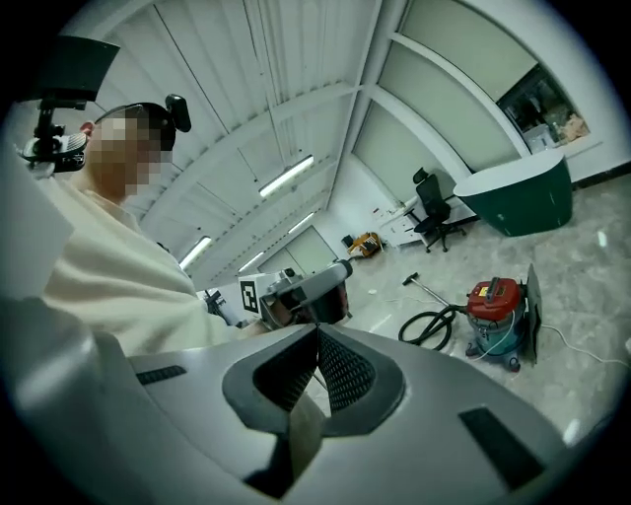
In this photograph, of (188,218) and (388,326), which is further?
(188,218)

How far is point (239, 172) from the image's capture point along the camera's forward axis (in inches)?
80.05

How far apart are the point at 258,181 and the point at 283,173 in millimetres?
554

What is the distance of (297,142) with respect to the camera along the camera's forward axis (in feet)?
7.527

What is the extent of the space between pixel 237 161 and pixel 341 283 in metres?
2.469

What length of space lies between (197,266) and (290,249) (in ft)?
10.271

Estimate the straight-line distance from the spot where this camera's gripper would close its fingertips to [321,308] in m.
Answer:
0.107

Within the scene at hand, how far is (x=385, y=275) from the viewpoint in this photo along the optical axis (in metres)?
2.679

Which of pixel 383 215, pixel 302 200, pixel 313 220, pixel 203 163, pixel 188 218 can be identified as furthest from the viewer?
pixel 313 220

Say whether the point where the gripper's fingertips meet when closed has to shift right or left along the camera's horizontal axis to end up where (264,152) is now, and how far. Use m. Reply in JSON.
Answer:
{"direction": "left", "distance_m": 0.800}

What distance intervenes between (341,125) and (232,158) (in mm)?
2253

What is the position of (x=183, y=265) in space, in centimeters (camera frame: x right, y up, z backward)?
(-269.4, -24.0, -245.7)

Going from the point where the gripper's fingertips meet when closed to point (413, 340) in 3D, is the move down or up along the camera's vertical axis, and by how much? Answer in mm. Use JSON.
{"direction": "down", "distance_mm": 621}

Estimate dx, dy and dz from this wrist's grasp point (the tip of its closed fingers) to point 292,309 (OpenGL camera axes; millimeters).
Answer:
(-29, -32, -112)

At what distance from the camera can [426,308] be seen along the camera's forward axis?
123.5 cm

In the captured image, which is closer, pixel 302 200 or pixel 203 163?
pixel 203 163

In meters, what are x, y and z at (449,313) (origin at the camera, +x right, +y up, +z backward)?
(1.129, -0.501, -0.961)

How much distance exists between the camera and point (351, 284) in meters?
3.674

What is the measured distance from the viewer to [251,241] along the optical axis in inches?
187.07

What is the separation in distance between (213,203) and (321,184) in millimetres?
3399

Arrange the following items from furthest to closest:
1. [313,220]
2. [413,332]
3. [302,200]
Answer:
[313,220] → [302,200] → [413,332]

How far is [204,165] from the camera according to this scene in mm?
1380

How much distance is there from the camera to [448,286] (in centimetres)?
121.4

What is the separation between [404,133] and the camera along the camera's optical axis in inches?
72.55

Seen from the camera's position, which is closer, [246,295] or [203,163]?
[246,295]

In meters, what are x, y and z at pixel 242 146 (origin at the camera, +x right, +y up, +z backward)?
(-1.012, 1.482, -1.664)

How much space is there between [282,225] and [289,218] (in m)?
0.343
